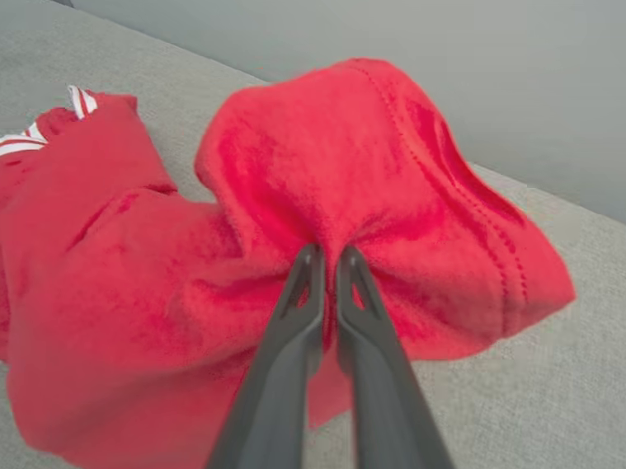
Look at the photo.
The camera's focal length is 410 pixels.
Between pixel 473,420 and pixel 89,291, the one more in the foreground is pixel 89,291.
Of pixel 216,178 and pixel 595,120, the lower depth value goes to pixel 216,178.
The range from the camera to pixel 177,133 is 0.328 m.
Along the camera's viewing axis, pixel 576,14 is 0.369 m out.
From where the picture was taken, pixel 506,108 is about 0.476 m away.
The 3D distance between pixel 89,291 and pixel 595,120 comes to 0.512 m.
